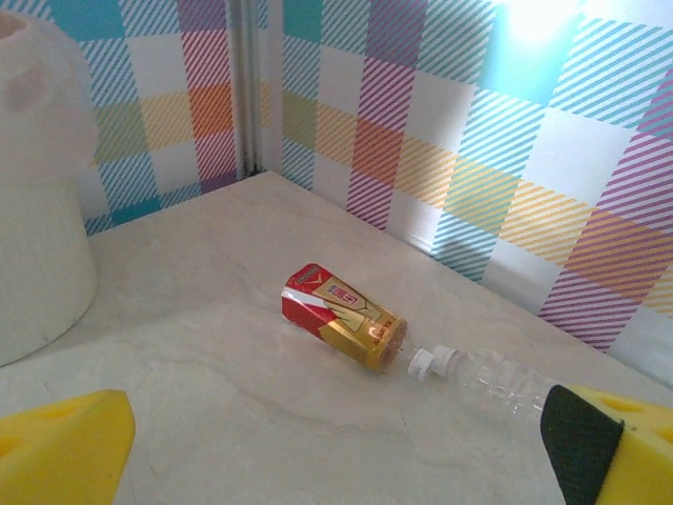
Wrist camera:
| gripper lateral delta to the white cap | right: 3 inches |
| the white cap ahead of fingertips along the gripper's pointing direction | 10 inches |
| the red-and-gold bottle ahead of fingertips along the gripper's pointing direction | 12 inches |
